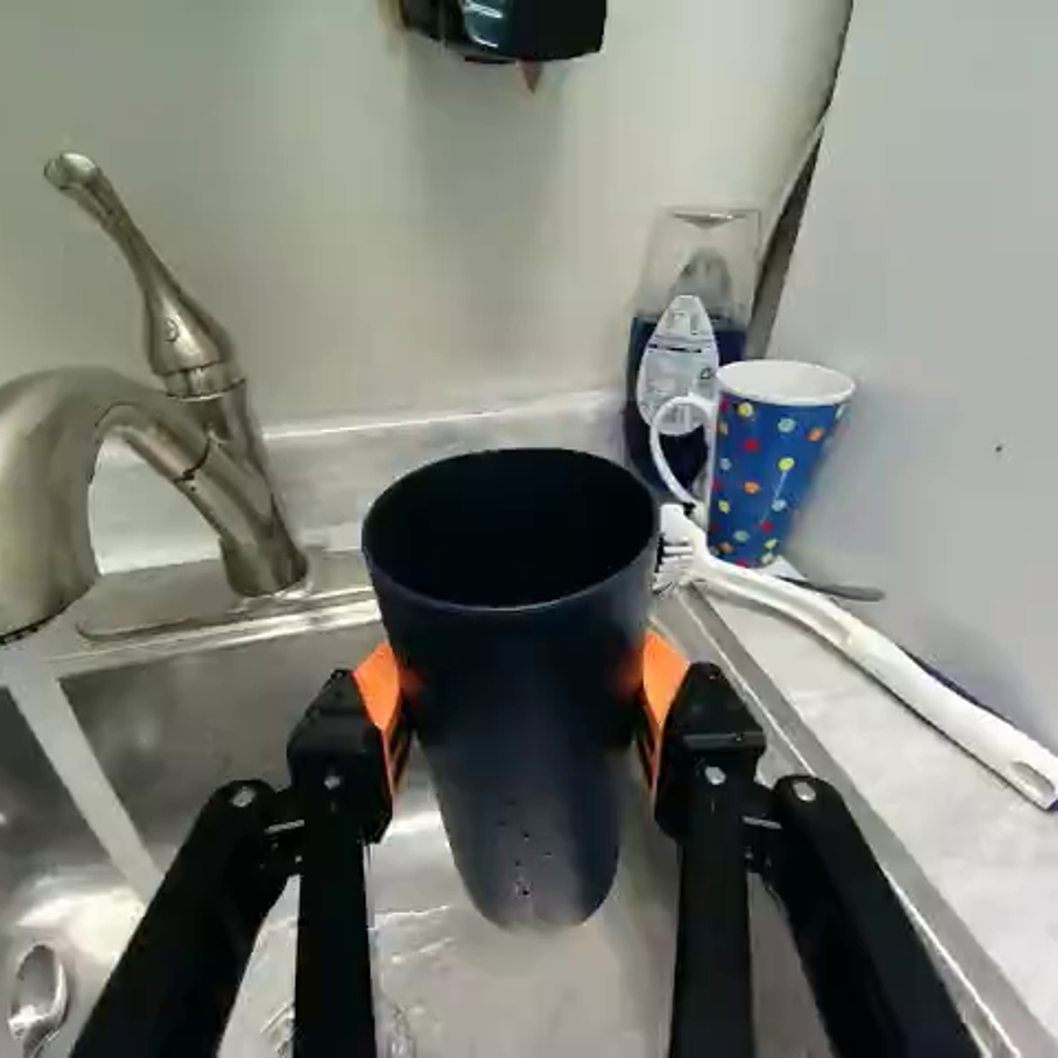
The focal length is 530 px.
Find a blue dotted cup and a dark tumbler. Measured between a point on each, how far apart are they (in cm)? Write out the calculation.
Blue dotted cup: pixel (779, 408), depth ≈ 33.6 cm
Dark tumbler: pixel (510, 560), depth ≈ 17.7 cm
Offset across the image ≈ 19.4 cm
Depth offset = 33.6 − 17.7 = 15.9 cm
Straight-line distance = √(offset across the image² + depth offset²) = √(19.4² + 15.9²) = 25.1 cm
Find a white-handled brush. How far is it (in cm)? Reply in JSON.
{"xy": [1019, 759], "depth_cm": 26.5}
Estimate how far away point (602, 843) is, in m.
0.17
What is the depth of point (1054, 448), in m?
0.25
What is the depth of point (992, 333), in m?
0.27
